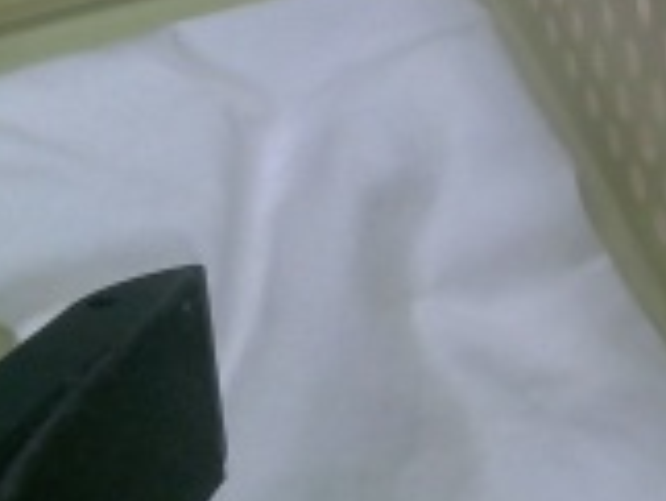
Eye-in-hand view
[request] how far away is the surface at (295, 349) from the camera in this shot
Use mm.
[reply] 212 mm
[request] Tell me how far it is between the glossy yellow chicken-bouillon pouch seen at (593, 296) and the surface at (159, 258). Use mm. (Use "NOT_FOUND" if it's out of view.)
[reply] NOT_FOUND
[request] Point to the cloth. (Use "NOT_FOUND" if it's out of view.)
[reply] (353, 349)
